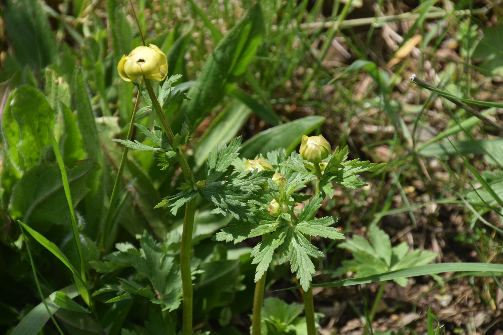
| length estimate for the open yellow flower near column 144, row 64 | 1.0 inches |
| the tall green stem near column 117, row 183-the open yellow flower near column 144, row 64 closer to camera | The open yellow flower |
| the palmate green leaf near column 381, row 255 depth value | 17.1 inches |
